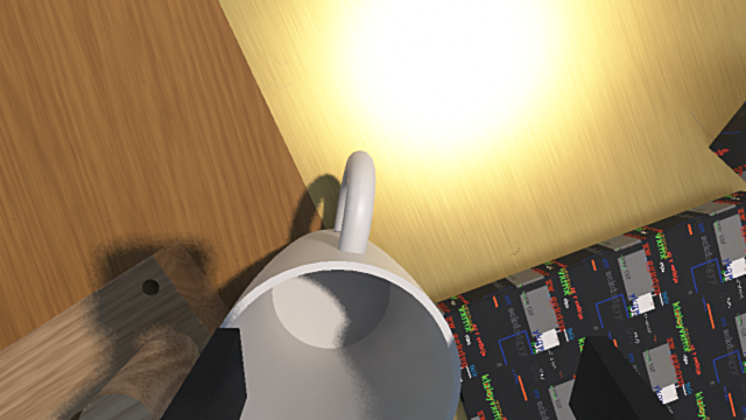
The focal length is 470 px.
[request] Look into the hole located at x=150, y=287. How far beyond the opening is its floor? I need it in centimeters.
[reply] 1.4 cm
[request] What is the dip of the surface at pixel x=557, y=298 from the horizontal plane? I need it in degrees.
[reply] 0°
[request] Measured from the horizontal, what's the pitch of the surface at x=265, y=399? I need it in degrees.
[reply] 87°
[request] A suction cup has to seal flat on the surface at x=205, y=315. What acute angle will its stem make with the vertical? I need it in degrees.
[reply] 90°
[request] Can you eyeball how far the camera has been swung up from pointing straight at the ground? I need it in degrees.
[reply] 9°
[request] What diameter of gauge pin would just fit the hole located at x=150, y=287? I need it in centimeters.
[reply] 0.7 cm
